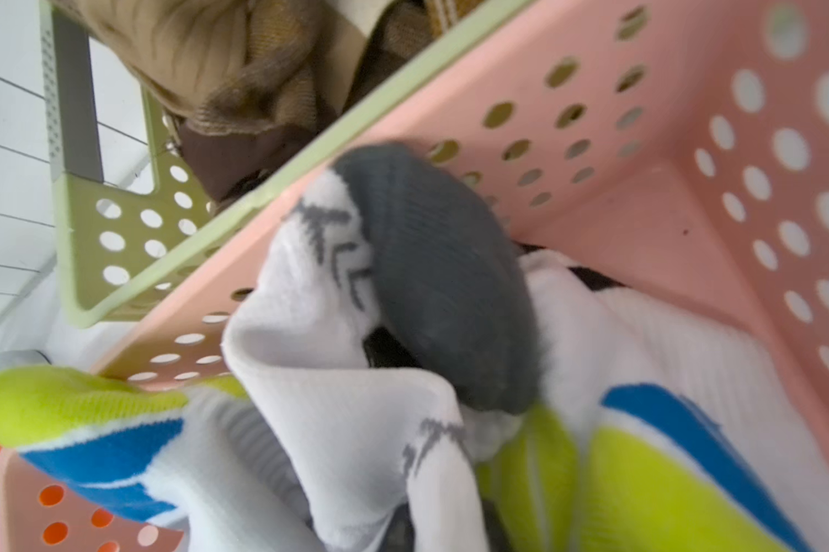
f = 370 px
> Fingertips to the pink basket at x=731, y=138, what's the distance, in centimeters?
The Euclidean distance from the gripper fingertips to the pink basket at x=731, y=138 is 11.9 cm.
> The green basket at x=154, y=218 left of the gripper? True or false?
True.
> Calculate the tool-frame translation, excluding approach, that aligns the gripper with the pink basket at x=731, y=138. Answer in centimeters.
To line the gripper up with the pink basket at x=731, y=138 in its own frame, it should move 7.4 cm right and 8.3 cm up.
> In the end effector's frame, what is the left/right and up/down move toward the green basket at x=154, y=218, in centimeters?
The in-plane displacement from the gripper axis to the green basket at x=154, y=218 amounts to 13.4 cm left and 4.7 cm up.
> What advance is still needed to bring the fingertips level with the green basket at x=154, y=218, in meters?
Along the tool axis, the green basket at x=154, y=218 sits beyond the tool tip by 0.107 m.
